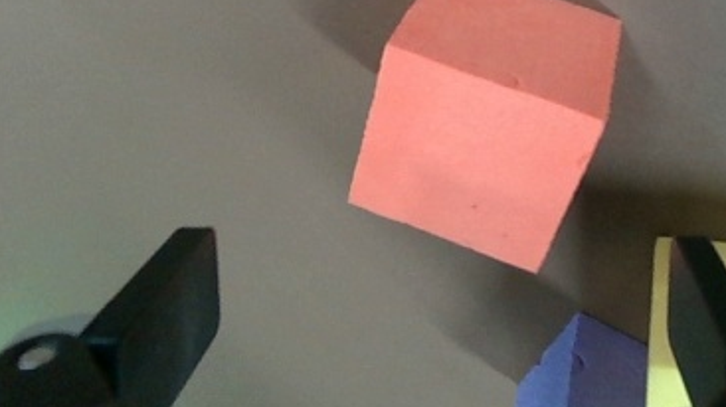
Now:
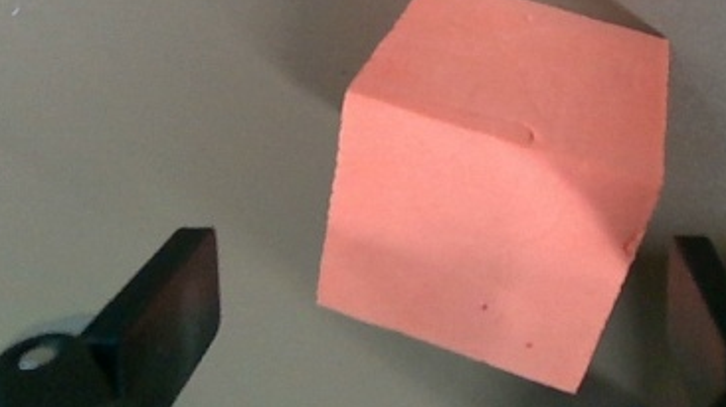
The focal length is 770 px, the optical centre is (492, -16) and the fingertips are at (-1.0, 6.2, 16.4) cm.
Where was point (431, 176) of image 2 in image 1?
[443, 108]
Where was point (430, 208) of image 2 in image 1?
[440, 132]
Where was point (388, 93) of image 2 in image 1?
[414, 47]
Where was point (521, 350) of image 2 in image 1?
[498, 239]
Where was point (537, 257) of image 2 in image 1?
[514, 172]
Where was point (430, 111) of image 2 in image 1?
[445, 61]
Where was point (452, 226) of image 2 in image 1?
[455, 146]
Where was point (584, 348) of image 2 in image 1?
[545, 239]
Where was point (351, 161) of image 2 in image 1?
[384, 95]
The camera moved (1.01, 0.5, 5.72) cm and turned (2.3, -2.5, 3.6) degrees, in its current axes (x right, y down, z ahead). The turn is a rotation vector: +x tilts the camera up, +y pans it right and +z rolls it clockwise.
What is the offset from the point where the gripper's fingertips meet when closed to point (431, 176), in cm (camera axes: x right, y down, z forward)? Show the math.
In image 1: (443, 108)
Lens distortion: small
With the camera's turn undone = (443, 108) rotated by (-2.3, 2.5, -3.6) degrees = (485, 141)
Parallax in x = 485 - 431 = 54 px
Pixels from centre = 485 - 492 = -7 px
Depth = (focal length · move right - pixels from centre · move ahead) / parallax = (770 · 1.01 - (-7) · 5.72) / 54 = (777.7 - (-40.04)) / 54 = 817.74 / 54 = 15.1 cm
Right of the camera = (x - centre x) · depth / focal length = (431 - 492) · 15.1 / 770 = -1.2 cm
Down from the camera = (y - centre y) · depth / focal length = (176 - (-16)) · 15.1 / 770 = 3.8 cm
Offset = (right, down, depth) - fingertips = (-1.2, 3.8, 15.1) - (-1.0, 6.2, 16.4) = (-0.2, -2.4, -1.3) cm
Would the fingertips close on that exact spot? no
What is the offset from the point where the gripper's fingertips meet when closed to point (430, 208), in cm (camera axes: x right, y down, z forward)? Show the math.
In image 1: (440, 132)
Lens distortion: small
With the camera's turn undone = (440, 132) rotated by (-2.3, 2.5, -3.6) degrees = (484, 166)
Parallax in x = 484 - 430 = 54 px
Pixels from centre = 484 - 492 = -8 px
Depth = (focal length · move right - pixels from centre · move ahead) / parallax = (770 · 1.01 - (-8) · 5.72) / 54 = (777.7 - (-45.76)) / 54 = 823.46 / 54 = 15.2 cm
Right of the camera = (x - centre x) · depth / focal length = (430 - 492) · 15.2 / 770 = -1.2 cm
Down from the camera = (y - centre y) · depth / focal length = (208 - (-16)) · 15.2 / 770 = 4.4 cm
Offset = (right, down, depth) - fingertips = (-1.2, 4.4, 15.2) - (-1.0, 6.2, 16.4) = (-0.2, -1.8, -1.2) cm
Would the fingertips close on that exact spot? no
